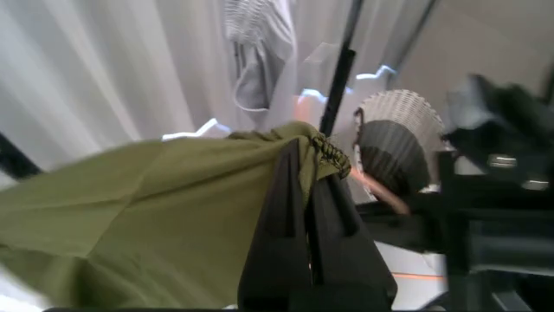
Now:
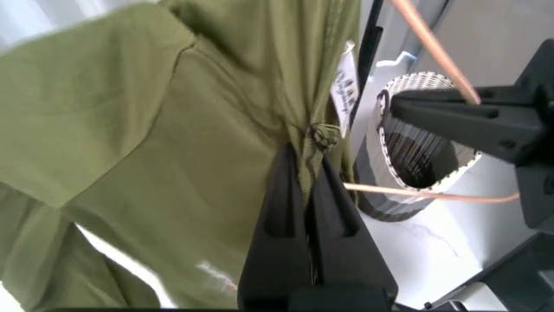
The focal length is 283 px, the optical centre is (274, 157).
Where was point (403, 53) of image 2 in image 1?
[383, 67]
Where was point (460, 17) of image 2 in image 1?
[434, 35]
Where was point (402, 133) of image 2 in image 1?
[381, 146]
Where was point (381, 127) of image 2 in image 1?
[356, 145]
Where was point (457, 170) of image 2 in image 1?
[428, 186]
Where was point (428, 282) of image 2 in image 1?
[403, 294]
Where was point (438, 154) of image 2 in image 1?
[413, 169]
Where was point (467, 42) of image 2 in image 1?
[442, 59]
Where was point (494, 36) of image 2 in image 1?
[466, 55]
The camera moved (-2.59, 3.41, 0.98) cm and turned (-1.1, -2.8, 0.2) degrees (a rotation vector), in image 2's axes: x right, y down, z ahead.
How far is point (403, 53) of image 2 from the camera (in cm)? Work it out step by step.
Match in image 1: (383, 67)
Lens distortion: small
Corrected for the turn = (383, 67) rotated by (1.1, 2.8, -0.2) degrees = (400, 59)
Shift in y = 59 - 53 = 6 px, too small to triangulate
Depth: about 180.5 cm
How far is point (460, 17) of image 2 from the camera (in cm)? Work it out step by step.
Match in image 1: (434, 35)
Lens distortion: small
Corrected for the turn = (434, 35) rotated by (1.1, 2.8, -0.2) degrees = (454, 24)
Shift in y = 24 - 17 = 7 px, too small to triangulate
Depth: about 145.7 cm
